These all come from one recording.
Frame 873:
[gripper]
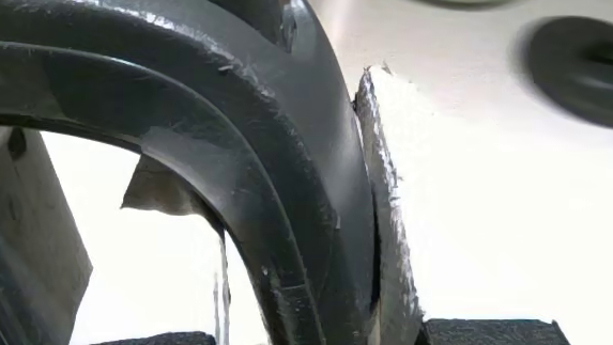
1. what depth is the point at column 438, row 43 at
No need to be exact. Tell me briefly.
It's 0.67 m away.
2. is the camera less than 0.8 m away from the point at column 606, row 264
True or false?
true
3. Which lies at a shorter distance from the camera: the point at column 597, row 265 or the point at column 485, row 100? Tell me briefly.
The point at column 597, row 265, I think.
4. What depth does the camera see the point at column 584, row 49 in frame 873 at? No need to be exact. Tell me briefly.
Depth: 0.66 m.
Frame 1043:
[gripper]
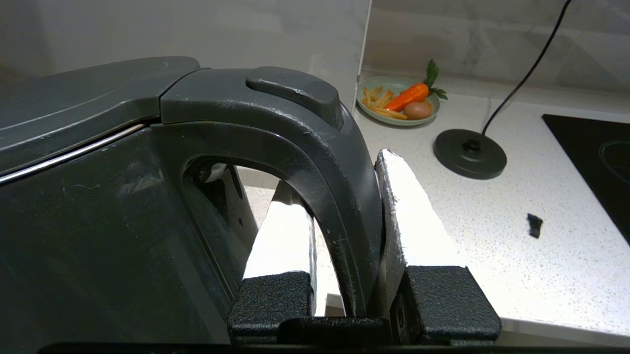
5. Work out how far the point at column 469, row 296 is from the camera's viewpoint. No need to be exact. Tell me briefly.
Close to 0.07 m.
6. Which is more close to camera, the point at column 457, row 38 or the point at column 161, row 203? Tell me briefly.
the point at column 161, row 203
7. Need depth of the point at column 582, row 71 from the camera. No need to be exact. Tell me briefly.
I'd say 0.76 m.
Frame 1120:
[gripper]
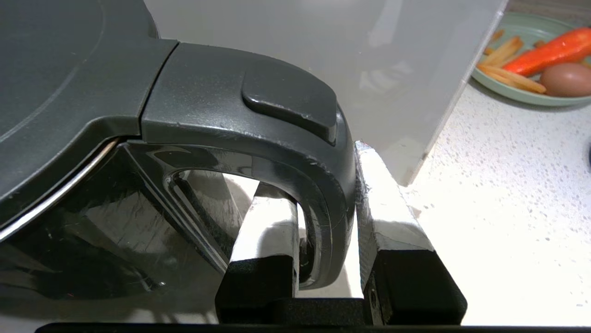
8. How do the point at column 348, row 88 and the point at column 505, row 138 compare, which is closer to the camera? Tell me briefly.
Pretty sure it's the point at column 348, row 88.
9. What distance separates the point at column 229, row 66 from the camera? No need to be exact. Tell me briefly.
Around 0.08 m.
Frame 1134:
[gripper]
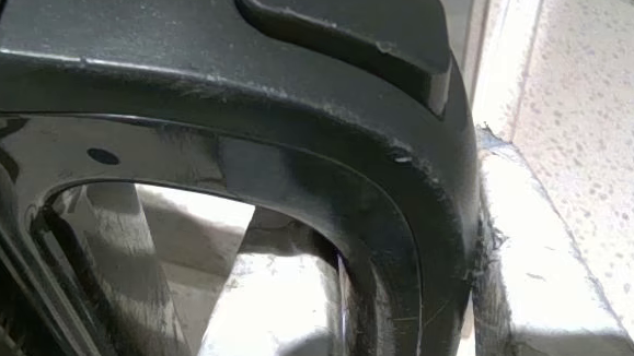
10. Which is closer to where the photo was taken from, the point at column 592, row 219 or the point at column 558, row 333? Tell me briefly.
That would be the point at column 558, row 333.
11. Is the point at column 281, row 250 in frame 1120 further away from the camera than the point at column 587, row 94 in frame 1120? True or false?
false
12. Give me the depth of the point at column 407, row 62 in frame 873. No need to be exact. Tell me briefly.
0.65 m.
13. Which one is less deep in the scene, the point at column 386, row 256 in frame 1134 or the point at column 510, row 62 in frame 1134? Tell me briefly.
Closer: the point at column 386, row 256 in frame 1134
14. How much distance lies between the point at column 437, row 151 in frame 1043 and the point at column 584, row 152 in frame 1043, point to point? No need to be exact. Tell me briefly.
It's about 0.34 m.
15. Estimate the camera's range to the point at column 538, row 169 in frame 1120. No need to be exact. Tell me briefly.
The depth is 0.32 m.
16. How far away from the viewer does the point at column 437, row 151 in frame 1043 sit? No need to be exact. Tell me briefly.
Around 0.64 m.
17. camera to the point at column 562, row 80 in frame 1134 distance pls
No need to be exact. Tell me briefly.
The camera is 0.37 m from the point at column 562, row 80 in frame 1134.
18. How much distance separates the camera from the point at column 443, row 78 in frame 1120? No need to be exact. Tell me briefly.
Approximately 0.17 m.
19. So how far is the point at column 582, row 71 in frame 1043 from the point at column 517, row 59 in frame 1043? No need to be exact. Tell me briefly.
Just about 0.16 m.
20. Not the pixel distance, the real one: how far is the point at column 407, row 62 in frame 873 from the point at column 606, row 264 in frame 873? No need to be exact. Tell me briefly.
My estimate is 0.24 m.
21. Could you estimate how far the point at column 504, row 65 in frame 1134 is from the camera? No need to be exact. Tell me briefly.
It's 0.32 m away.
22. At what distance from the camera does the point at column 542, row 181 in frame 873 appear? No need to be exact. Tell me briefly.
The camera is 0.57 m from the point at column 542, row 181 in frame 873.
